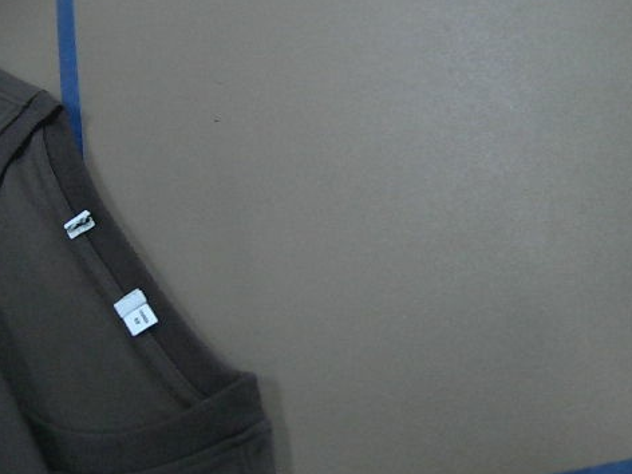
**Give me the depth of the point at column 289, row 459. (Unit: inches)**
9.4 in, roughly.

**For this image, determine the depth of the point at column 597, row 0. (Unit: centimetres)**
28.7 cm.

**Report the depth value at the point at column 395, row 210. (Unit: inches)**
About 10.5 in from the camera.

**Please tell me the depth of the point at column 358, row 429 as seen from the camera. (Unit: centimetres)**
Approximately 23.9 cm.

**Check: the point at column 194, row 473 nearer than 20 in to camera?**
Yes

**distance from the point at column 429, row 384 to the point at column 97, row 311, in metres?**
approx 0.147 m

